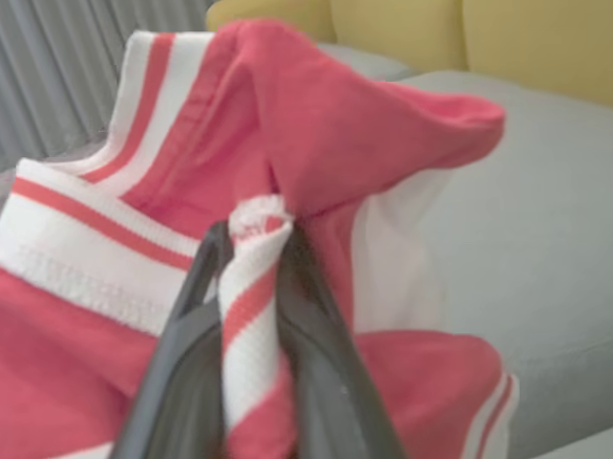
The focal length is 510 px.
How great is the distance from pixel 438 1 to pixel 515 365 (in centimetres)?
129.8

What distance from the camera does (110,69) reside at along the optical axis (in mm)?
3102

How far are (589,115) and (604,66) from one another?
166 mm

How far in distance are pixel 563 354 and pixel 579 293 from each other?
7.5cm

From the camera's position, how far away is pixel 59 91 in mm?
3109

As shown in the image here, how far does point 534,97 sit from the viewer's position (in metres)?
1.072

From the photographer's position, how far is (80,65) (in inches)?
121.44

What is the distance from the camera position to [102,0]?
2980 mm

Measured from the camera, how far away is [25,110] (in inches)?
121.74

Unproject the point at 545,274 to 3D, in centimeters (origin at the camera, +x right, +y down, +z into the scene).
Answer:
(25.9, 4.8, 59.4)

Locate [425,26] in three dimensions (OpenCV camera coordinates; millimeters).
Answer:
(376, -645, 1635)

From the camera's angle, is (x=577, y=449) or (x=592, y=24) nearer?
(x=577, y=449)

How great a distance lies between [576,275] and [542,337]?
93 millimetres

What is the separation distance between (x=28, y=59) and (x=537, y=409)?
338.8cm

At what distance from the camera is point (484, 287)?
0.604 metres

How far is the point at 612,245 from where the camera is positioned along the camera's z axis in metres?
0.607

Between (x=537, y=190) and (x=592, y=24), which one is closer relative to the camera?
(x=537, y=190)

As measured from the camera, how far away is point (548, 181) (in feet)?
2.440

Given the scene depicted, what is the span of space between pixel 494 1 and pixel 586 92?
14.72 inches

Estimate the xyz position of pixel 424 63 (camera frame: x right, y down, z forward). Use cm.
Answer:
(38.8, -55.2, 171.6)

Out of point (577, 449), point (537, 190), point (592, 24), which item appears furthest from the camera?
point (592, 24)

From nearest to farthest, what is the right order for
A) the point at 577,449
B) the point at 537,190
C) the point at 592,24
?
the point at 577,449, the point at 537,190, the point at 592,24
